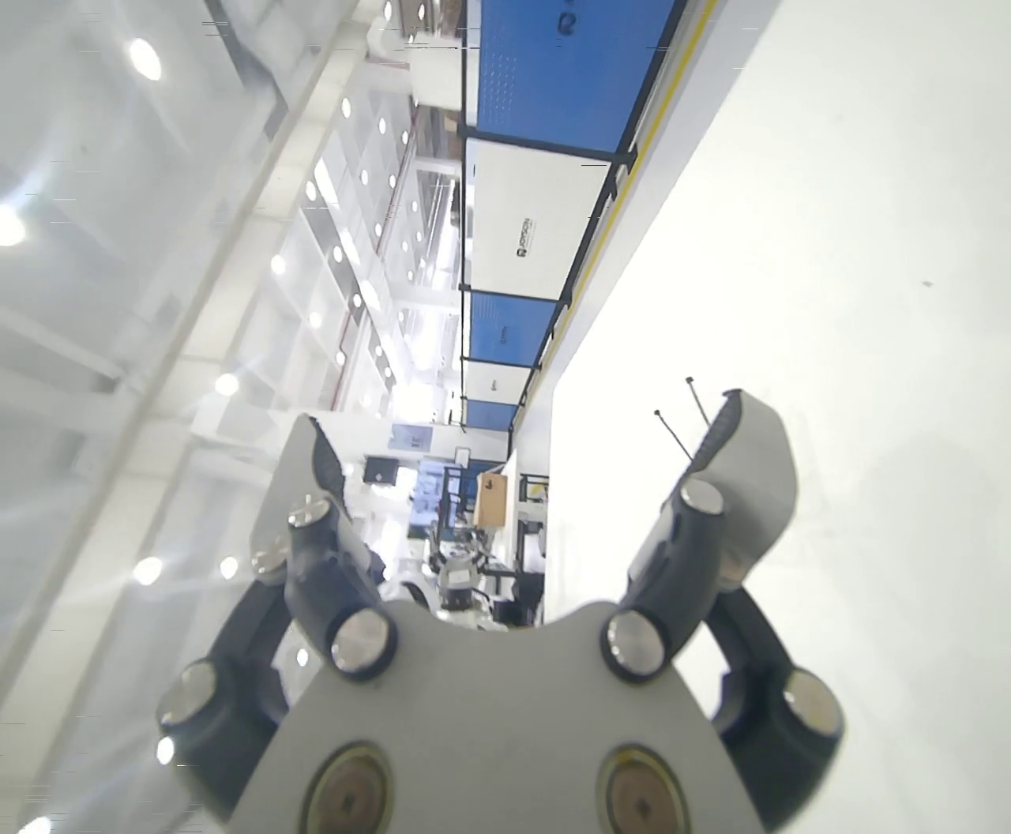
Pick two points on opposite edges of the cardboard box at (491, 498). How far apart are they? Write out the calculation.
Real size ≈ 31.1 cm
Edge pixels: (489, 527), (493, 474)
Size in pixels = √((493 − 489)² + (527 − 474)²) = 53 px
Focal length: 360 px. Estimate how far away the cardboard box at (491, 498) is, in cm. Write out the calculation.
Depth = focal length × real size ÷ size in pixels = 360 × 31.1 ÷ 53 = 211.2 cm
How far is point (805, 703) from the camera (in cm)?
6.3
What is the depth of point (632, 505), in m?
0.477
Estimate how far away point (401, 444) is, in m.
4.862
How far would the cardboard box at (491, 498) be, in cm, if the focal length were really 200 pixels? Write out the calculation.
Depth = focal length × real size ÷ size in pixels = 200 × 31.1 ÷ 53 = 117.4 cm
